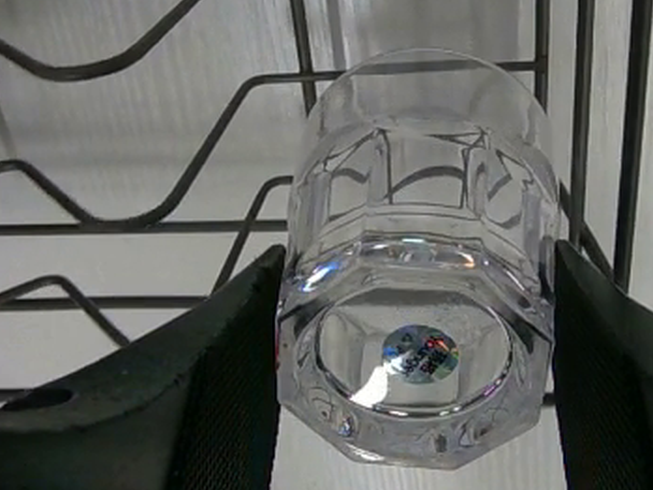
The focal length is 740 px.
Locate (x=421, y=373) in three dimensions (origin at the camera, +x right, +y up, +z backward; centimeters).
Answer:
(1.7, -2.2, -13.1)

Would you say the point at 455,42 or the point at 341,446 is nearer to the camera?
the point at 341,446

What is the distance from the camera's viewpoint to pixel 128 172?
9.53 inches

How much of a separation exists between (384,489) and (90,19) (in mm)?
210

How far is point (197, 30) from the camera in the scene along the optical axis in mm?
211

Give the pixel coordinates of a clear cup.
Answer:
(414,202)

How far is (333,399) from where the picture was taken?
13.4 cm

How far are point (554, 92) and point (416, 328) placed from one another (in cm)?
10.8

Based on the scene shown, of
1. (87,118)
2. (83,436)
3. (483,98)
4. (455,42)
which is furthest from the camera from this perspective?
(87,118)

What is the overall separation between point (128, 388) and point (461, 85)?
0.10m

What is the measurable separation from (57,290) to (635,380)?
0.764 feet

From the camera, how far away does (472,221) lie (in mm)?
131

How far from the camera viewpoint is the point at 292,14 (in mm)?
200

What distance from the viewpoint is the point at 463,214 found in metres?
0.13

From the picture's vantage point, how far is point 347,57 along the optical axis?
0.21 m

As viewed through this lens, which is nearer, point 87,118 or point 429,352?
point 429,352

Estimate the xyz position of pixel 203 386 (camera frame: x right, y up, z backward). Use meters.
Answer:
(-0.015, -0.017, -0.095)

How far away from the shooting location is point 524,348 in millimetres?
125
